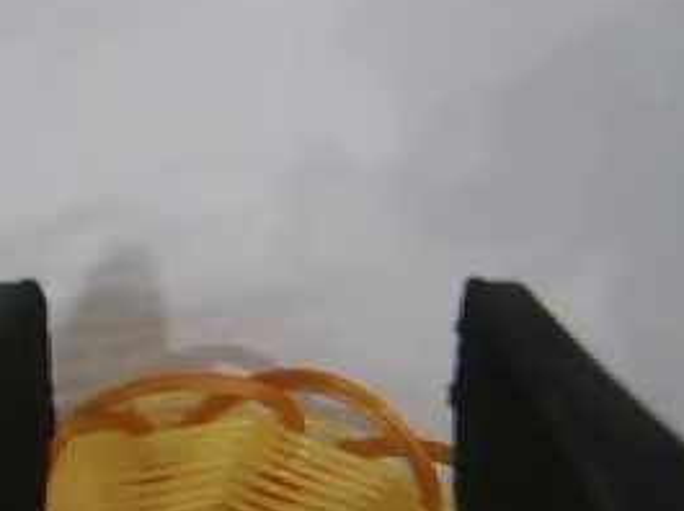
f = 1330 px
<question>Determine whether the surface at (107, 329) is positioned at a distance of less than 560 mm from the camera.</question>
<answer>Yes</answer>
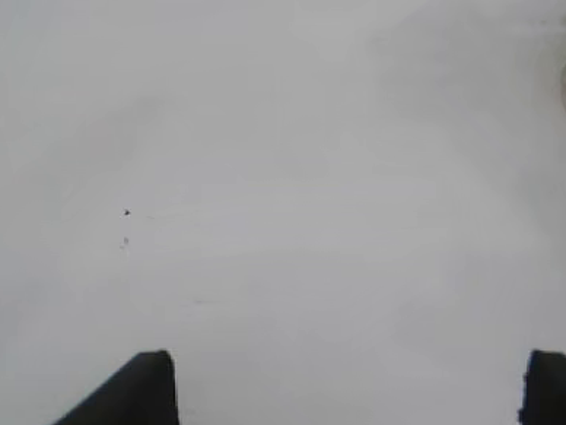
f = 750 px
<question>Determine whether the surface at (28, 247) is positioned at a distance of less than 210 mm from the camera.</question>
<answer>No</answer>
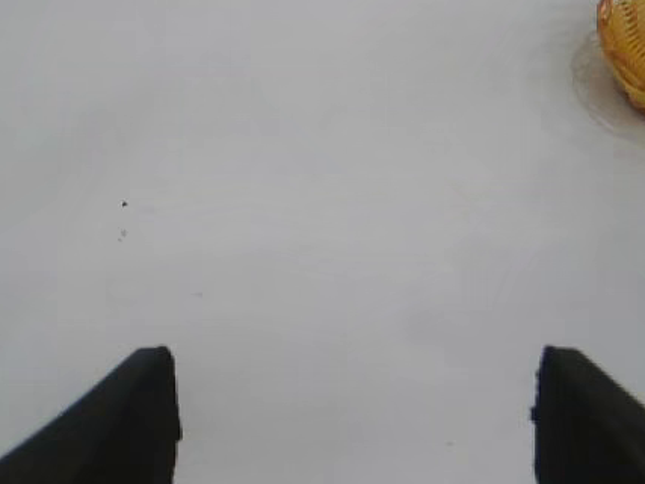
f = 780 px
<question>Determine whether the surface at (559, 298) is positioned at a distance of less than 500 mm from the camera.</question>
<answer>Yes</answer>
